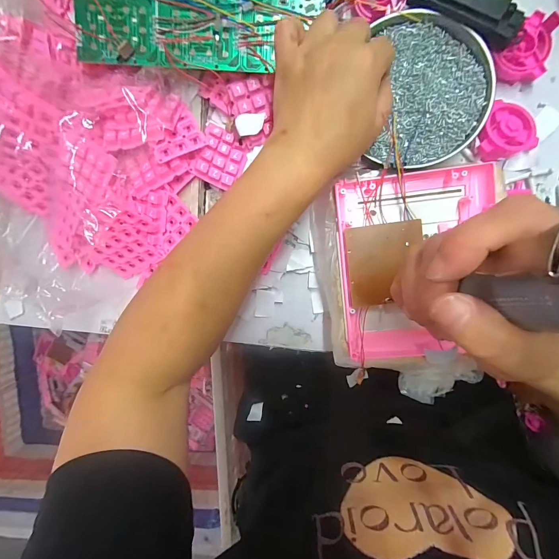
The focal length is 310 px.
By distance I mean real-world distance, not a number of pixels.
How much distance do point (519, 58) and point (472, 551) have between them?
1.244 ft

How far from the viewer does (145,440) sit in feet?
0.704

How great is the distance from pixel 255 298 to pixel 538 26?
1.167 feet

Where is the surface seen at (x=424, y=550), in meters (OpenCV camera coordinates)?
(0.084, 0.157, 0.182)

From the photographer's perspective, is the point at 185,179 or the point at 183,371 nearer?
the point at 183,371

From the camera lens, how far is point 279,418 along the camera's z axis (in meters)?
0.421

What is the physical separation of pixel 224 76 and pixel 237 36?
1.39 inches

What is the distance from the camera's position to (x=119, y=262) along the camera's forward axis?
32.2cm

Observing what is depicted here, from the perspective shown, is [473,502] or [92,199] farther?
[92,199]

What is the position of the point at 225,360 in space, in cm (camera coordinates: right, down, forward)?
(-11.8, 17.8, 67.3)

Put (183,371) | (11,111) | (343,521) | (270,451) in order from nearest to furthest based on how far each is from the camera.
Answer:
(343,521), (183,371), (11,111), (270,451)

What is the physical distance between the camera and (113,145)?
28.7 centimetres

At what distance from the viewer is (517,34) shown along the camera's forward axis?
26.8 centimetres

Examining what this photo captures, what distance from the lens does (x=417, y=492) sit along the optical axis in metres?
0.219

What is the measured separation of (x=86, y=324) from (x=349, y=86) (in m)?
0.356

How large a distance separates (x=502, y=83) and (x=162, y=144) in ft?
1.064

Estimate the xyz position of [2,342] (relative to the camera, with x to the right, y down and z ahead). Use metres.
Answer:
(-0.861, 0.197, 0.943)

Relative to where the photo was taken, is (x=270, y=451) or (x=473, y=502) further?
(x=270, y=451)

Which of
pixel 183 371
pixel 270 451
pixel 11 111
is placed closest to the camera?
pixel 183 371

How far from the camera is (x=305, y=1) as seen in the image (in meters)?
0.268

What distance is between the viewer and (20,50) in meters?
0.281

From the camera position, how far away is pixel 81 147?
28.1 centimetres

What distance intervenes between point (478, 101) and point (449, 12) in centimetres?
7.8
